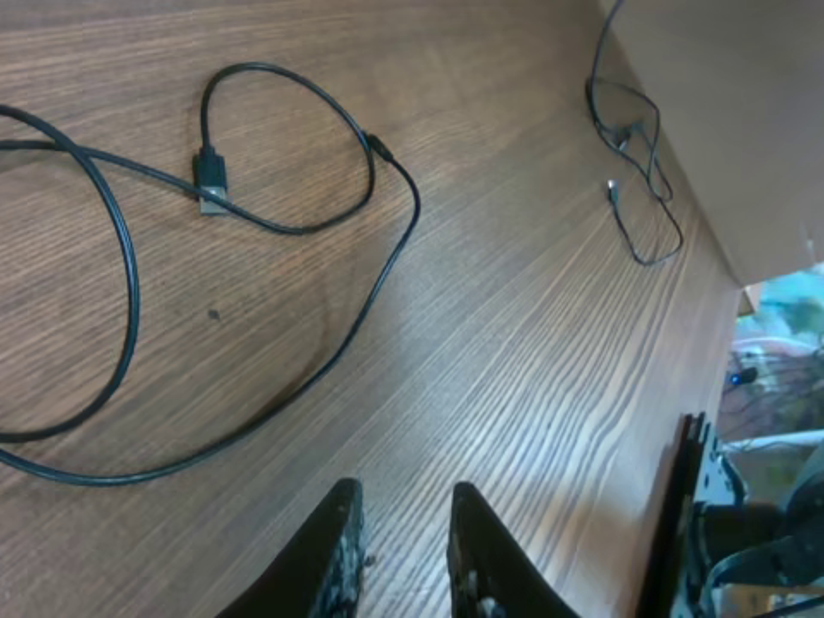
(1) gripper to the small plug seen at x=212, y=179: go left or go right?
Solution: left
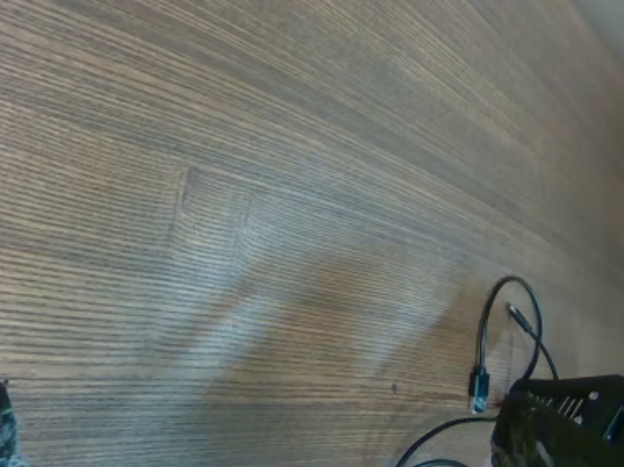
(2) gripper to the small plug seen at x=480, y=377: go left or go right?
Solution: right
